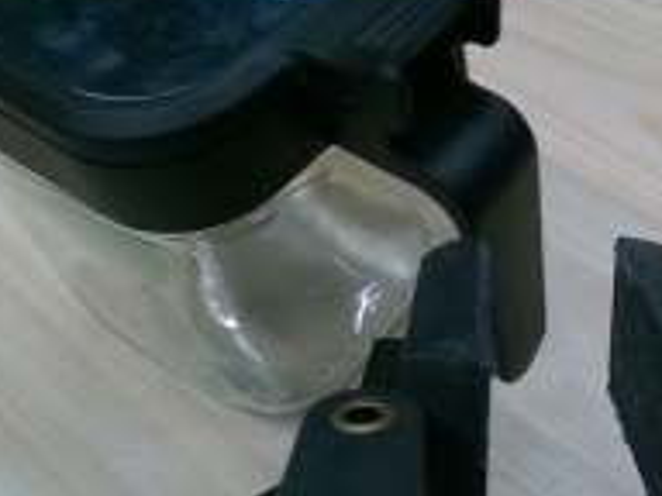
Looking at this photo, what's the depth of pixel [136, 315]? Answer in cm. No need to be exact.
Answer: 17
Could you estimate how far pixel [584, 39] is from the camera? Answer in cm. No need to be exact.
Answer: 22
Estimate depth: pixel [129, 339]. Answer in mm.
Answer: 176
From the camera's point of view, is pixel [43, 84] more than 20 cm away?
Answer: No
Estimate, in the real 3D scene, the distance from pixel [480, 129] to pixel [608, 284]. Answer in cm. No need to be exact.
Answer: 9
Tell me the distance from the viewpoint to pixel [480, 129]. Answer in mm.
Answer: 104
